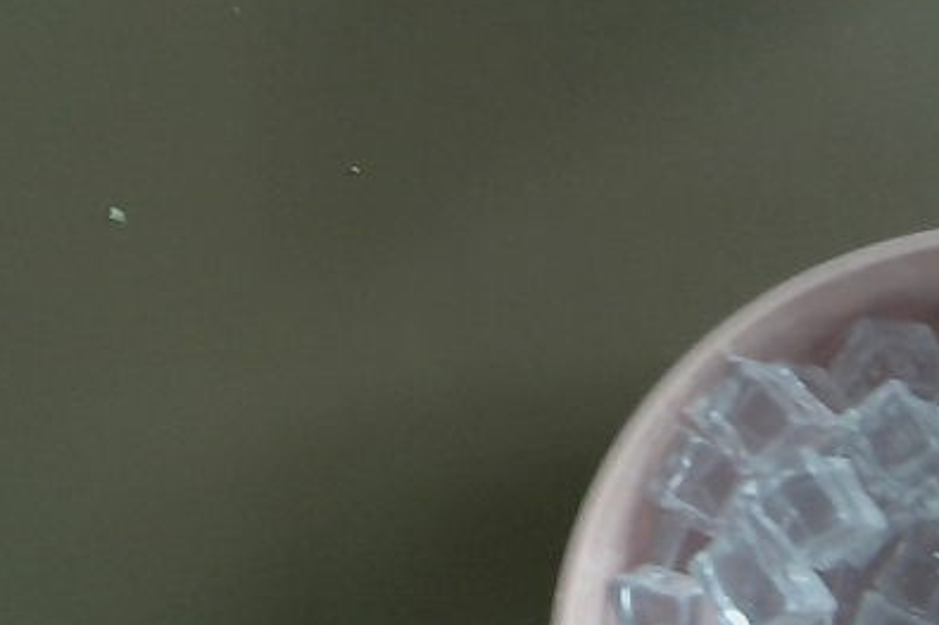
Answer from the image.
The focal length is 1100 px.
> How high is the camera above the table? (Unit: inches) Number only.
13.2
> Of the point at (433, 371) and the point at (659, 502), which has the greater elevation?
point at (659, 502)
